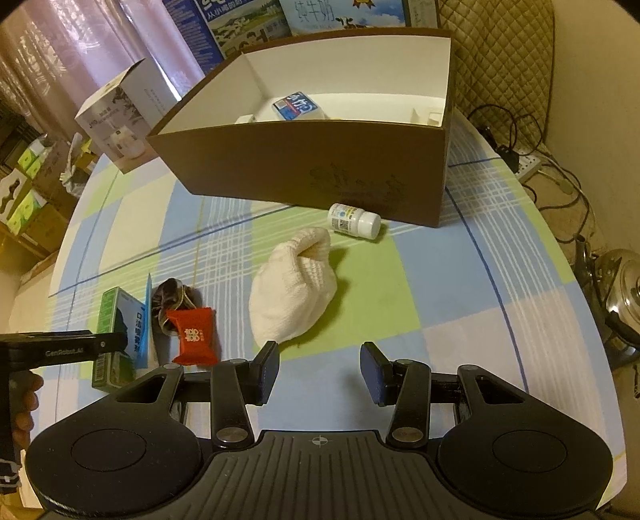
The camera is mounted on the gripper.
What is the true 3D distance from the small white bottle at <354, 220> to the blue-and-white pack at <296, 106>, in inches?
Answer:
About 9.0 inches.
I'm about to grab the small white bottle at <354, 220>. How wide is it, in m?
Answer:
About 0.027 metres.
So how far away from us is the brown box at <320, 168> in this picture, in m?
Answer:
About 0.260 metres.
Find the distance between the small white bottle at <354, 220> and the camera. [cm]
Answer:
About 27.5 centimetres.
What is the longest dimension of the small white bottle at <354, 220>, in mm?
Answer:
About 51 millimetres.
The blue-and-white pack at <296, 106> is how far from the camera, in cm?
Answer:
About 38.0 centimetres.
